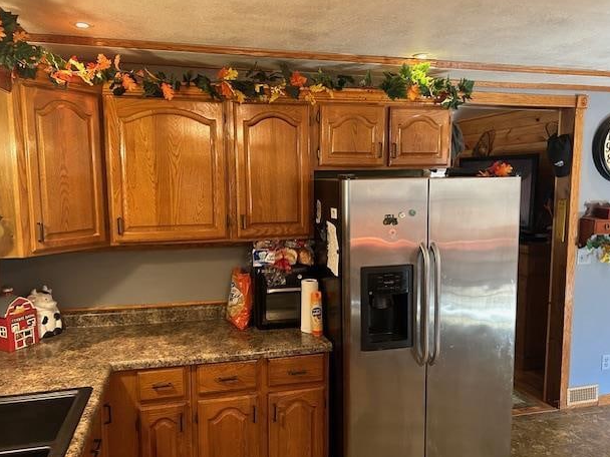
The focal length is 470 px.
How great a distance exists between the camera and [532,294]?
4132 mm

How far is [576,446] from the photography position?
121 inches

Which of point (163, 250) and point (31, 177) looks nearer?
point (31, 177)

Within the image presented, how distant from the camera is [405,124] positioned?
2.62m

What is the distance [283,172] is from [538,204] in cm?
286

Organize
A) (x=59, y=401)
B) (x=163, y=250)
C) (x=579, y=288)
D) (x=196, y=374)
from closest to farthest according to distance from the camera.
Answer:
(x=59, y=401)
(x=196, y=374)
(x=163, y=250)
(x=579, y=288)

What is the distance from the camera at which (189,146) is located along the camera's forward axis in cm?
237

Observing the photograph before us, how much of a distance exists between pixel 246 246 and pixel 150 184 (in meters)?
0.70

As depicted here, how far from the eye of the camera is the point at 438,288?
229cm

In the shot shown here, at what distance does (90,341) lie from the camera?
94.1 inches

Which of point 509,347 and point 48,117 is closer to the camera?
point 48,117

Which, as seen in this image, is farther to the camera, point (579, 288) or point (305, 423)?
point (579, 288)

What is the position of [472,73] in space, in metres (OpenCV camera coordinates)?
(0.99, -0.92, 2.79)

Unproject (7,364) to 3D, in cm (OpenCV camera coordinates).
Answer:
(-134, 61, 210)

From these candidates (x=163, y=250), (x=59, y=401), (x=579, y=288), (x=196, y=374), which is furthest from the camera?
(x=579, y=288)

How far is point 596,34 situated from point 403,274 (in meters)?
1.37

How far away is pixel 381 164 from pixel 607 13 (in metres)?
1.19

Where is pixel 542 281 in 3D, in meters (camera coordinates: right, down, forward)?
(2.09, 0.46, 4.13)

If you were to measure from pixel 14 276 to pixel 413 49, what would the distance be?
2.40 meters

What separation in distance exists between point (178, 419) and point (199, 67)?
1.80 metres

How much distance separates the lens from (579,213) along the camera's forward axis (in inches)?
134

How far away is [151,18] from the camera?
71.4 inches

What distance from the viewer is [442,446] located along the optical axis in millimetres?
2412
